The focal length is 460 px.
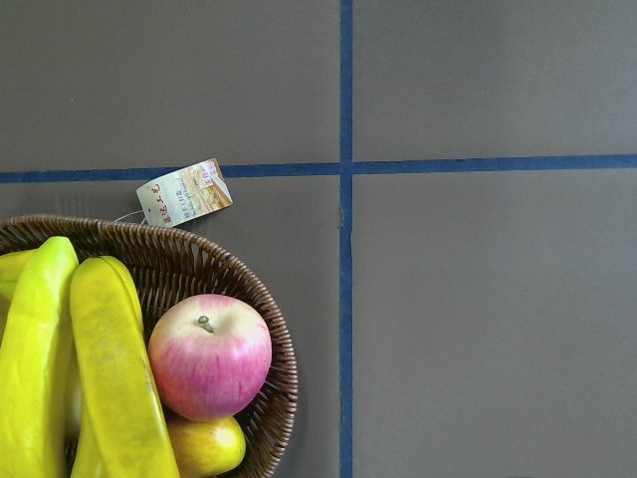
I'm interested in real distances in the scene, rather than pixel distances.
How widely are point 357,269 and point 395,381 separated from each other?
0.09 metres

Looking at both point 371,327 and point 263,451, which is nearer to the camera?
point 263,451

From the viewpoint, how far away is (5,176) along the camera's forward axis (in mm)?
408

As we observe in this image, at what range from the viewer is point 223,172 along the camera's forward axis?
0.38 m

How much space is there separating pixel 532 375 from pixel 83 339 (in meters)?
0.31

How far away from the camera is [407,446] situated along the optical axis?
1.164ft

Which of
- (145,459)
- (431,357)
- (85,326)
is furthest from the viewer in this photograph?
(431,357)

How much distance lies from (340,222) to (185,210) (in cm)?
12.7

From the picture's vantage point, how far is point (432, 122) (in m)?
0.36

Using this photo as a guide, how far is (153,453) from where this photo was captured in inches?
10.26

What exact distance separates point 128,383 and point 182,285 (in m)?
0.12

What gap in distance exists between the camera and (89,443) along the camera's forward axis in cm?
28.1

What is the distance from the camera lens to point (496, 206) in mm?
353

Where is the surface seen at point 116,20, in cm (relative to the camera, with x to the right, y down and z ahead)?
(-17.7, -18.9, 40.1)

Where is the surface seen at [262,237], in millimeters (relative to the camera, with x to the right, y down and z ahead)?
(-47, 0, 376)

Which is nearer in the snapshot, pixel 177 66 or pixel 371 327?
pixel 371 327

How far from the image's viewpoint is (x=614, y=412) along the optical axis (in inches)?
13.29

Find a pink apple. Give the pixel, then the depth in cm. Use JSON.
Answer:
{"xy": [208, 356], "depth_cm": 28.7}
